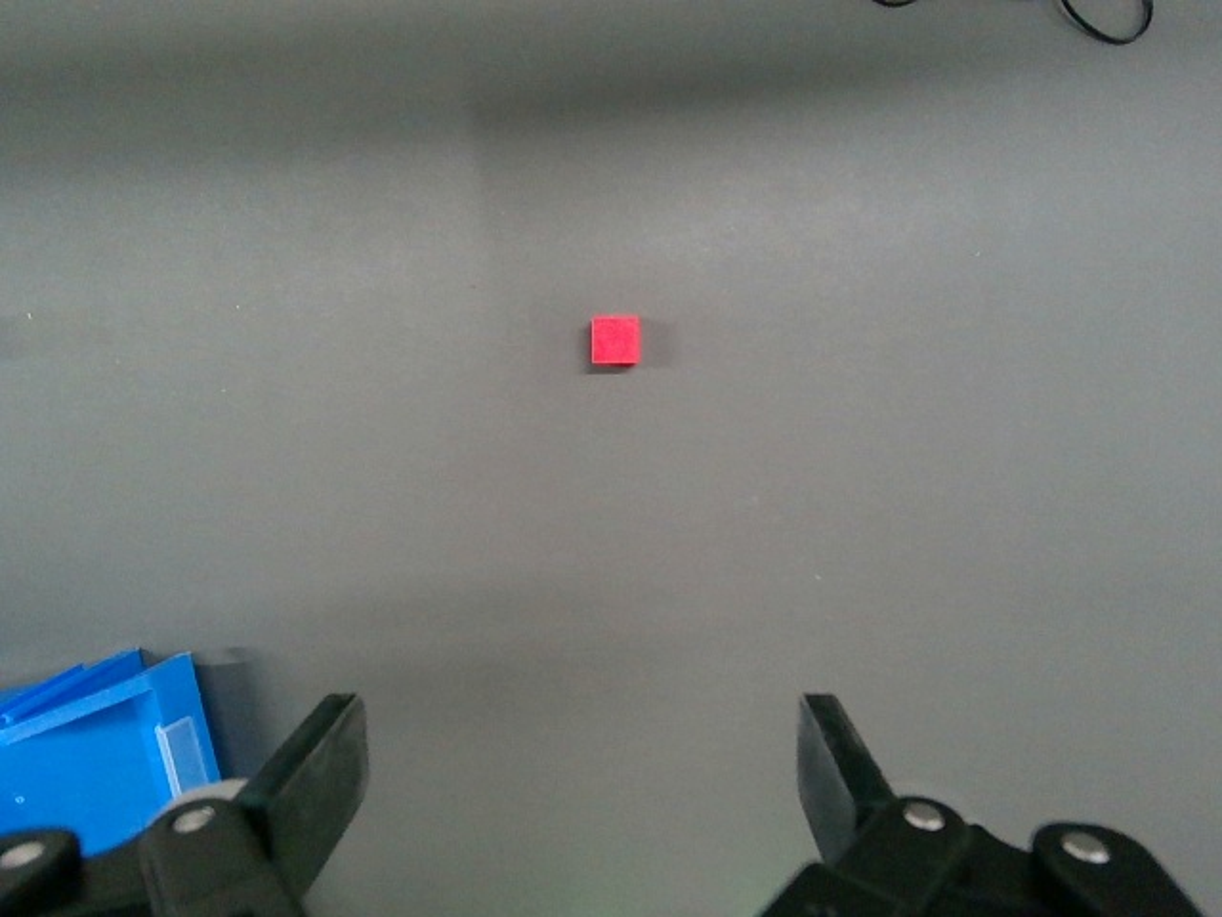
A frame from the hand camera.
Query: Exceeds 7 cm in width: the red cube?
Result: No.
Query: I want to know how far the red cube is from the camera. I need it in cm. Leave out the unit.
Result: 58.5
